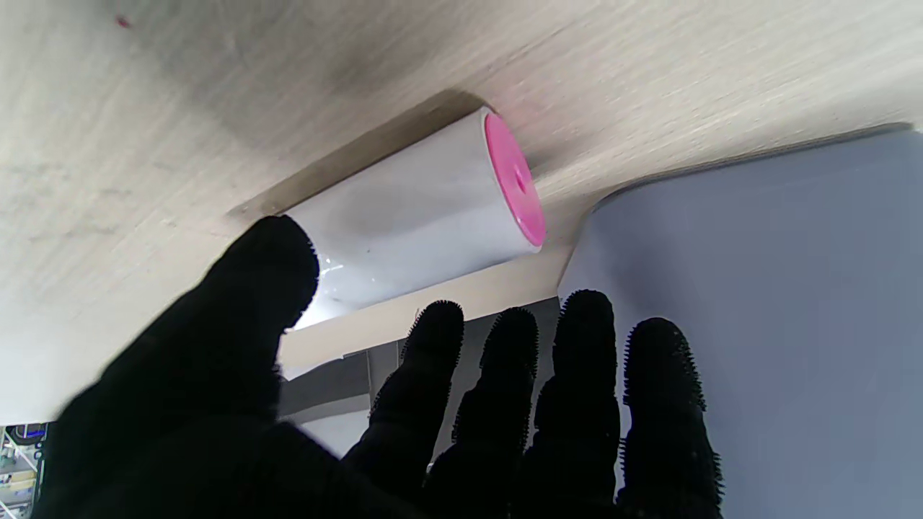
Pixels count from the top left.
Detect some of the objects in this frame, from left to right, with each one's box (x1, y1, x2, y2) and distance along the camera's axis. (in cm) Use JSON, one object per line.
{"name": "white cylinder", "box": [287, 107, 545, 328], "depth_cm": 10.1}
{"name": "gray plastic tray", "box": [559, 131, 923, 519], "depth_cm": 14.7}

